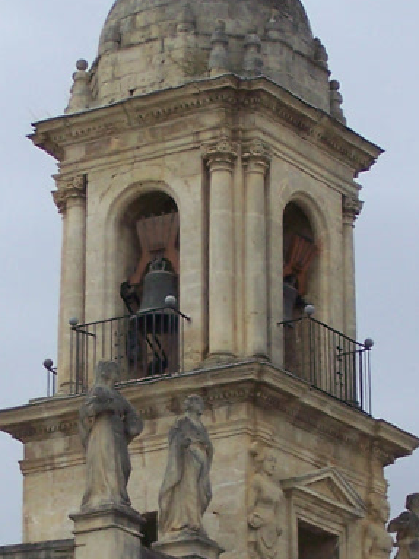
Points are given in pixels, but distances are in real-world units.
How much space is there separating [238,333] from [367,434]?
236 centimetres

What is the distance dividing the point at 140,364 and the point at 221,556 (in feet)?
10.5

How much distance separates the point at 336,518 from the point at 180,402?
8.86ft

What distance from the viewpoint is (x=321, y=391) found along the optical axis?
34.9m

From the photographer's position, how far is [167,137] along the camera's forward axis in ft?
118

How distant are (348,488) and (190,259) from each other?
3.50 m

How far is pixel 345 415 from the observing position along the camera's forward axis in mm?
35295

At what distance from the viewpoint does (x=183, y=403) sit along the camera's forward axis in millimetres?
34227

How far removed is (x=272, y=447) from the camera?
3421 cm

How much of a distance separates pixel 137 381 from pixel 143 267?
2.29 metres

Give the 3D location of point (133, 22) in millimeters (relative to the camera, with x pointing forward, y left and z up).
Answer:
(37092, 1003, 3393)

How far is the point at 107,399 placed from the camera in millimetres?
30846

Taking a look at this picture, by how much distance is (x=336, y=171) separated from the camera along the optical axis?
37.4 metres

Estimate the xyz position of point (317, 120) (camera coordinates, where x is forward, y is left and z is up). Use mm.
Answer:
(36653, -1409, 2075)

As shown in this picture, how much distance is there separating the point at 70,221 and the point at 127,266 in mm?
992

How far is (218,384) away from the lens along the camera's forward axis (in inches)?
1339

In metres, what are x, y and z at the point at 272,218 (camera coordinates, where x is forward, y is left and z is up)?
(35.62, -0.80, 0.78)

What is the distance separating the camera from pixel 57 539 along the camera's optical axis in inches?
1354
